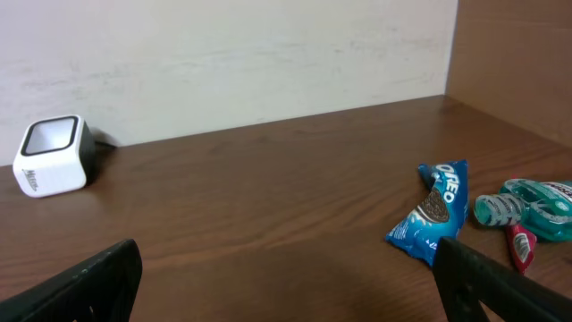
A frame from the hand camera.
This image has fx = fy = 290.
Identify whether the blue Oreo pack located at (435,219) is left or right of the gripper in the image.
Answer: right
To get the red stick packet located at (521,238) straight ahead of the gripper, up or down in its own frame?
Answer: down
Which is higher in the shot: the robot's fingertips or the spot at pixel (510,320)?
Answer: the robot's fingertips
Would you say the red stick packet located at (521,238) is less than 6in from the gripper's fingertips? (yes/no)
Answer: no
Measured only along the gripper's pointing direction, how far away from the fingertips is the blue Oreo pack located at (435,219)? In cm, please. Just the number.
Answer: 17.2
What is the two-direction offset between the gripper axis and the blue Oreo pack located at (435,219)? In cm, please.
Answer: right by 15.4 and down by 10.7
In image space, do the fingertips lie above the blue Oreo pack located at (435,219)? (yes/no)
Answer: no
